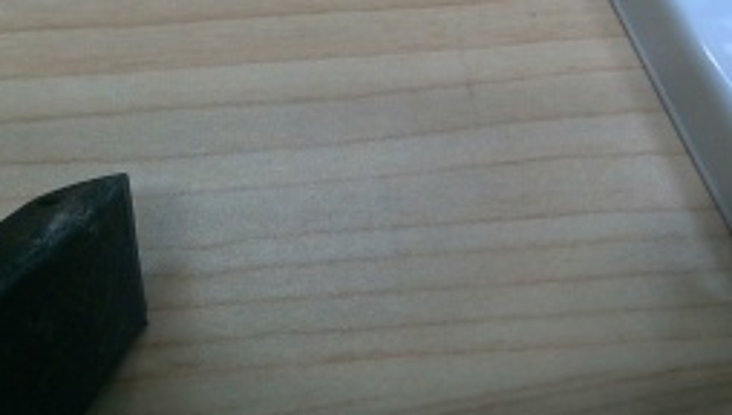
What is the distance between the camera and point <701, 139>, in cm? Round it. Point <701, 139> appears at a camera distance of 11 cm.
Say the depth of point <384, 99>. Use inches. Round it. Along the camera's viewing axis, point <384, 99> is 4 in out.
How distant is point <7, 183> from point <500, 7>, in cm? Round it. The straight-line distance between point <500, 7> and point <7, 183> is 9 cm.
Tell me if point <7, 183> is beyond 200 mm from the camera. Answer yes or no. No
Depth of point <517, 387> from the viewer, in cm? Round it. Point <517, 387> lies at roughly 9 cm from the camera.
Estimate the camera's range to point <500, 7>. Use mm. In camera coordinates, point <500, 7> has a depth of 119 mm.
